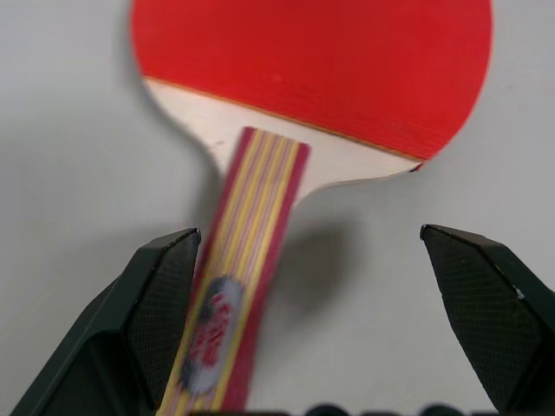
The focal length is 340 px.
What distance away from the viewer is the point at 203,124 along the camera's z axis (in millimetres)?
124

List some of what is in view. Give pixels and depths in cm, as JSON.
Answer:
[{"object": "table tennis paddle", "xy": [312, 79], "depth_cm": 13.1}]

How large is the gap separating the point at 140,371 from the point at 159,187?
8.4 cm

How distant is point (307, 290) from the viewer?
0.121 m

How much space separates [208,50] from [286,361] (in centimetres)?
11.7

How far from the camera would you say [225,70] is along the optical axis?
131 millimetres

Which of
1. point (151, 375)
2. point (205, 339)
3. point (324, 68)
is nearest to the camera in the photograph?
point (151, 375)

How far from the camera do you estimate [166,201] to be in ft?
0.437

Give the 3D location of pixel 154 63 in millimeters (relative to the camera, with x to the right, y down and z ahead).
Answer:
(-45, -55, 130)

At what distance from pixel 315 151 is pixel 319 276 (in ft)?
0.147

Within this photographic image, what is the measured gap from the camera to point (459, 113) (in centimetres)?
13.3

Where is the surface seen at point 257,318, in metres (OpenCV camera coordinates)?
(-0.004, 0.033, 0.102)

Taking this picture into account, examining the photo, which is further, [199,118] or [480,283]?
[199,118]

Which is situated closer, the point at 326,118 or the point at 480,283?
the point at 480,283

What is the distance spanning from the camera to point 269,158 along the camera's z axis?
0.114m

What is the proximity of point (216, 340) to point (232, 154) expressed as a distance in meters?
0.060

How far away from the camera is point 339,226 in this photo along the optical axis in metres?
0.132

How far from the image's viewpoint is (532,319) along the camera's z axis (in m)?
0.061
